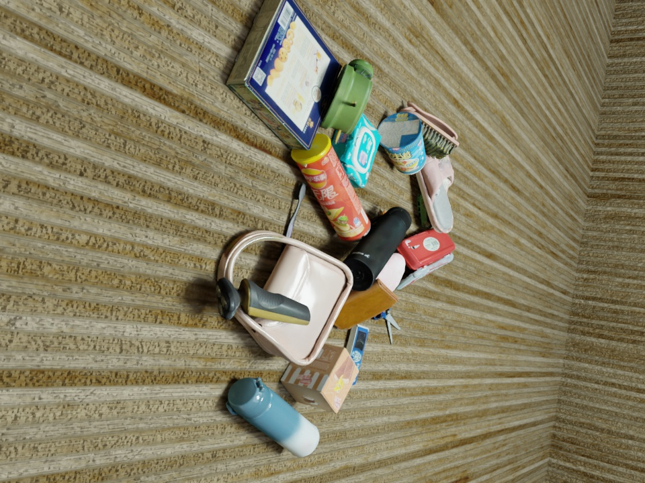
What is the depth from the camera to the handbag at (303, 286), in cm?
100.9
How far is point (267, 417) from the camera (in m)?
1.008
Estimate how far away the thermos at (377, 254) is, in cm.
120.5
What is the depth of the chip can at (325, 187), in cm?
111.4
